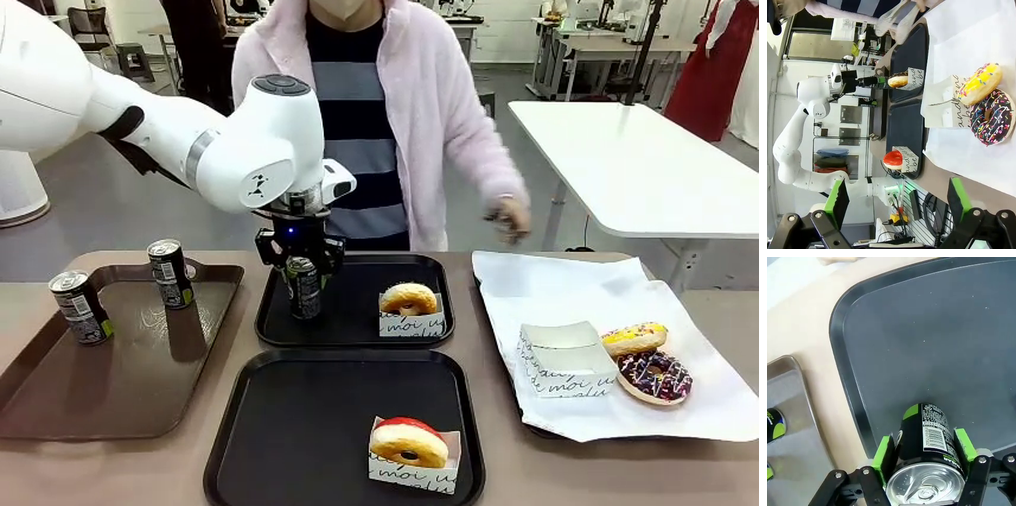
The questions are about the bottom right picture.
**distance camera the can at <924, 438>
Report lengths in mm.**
119 millimeters, roughly.

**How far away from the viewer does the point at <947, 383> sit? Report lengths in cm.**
The camera is 20.4 centimeters from the point at <947, 383>.

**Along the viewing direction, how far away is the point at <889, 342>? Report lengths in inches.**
The depth is 7.9 inches.

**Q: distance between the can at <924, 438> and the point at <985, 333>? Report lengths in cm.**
I'd say 14.7 centimeters.

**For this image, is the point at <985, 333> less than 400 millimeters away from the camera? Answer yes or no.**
yes

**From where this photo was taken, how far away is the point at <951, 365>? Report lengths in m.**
Looks like 0.200 meters.

